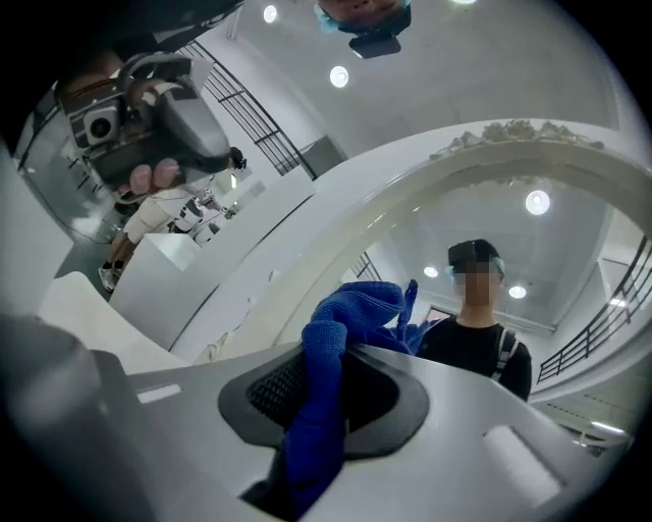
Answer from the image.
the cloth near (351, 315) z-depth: 0.10 m
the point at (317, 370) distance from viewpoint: 0.08 m
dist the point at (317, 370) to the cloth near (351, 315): 0.04 m
